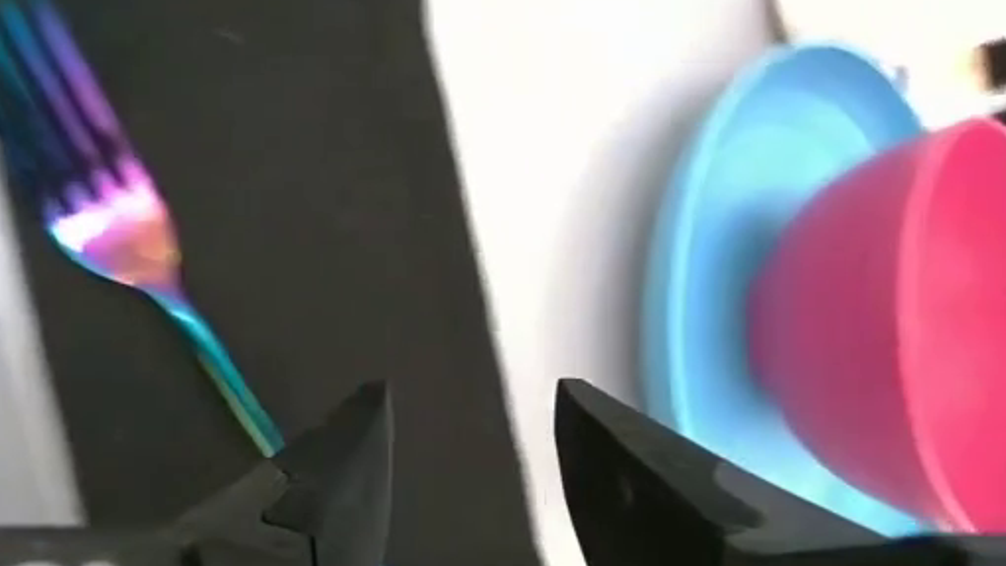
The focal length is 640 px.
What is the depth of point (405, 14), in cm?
18.9
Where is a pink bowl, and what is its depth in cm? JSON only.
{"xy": [898, 314], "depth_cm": 19.0}
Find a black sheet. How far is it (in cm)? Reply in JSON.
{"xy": [253, 46], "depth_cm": 16.4}
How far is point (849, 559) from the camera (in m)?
0.045
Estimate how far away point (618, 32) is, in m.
0.248
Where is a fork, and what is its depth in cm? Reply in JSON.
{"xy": [73, 164], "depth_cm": 14.1}
